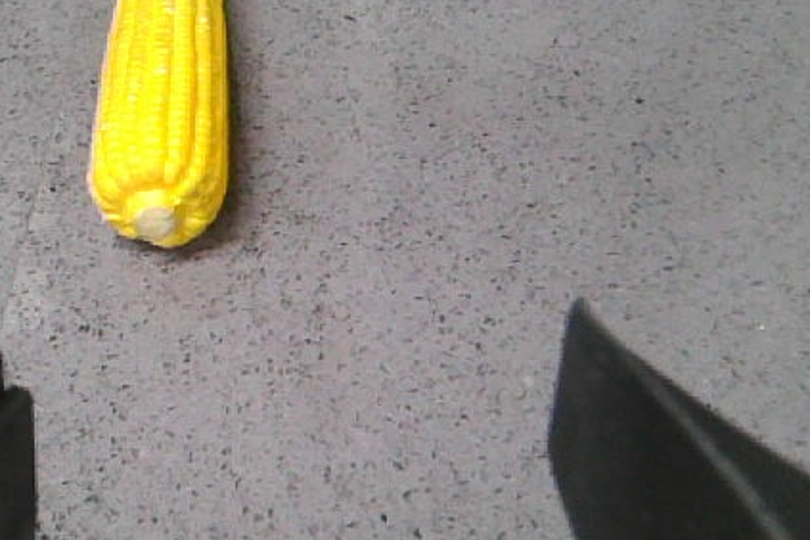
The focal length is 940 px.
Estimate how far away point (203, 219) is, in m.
0.328
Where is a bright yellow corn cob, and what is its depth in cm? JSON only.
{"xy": [156, 177], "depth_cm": 31.3}
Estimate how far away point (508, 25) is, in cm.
41.8
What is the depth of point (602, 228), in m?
0.340
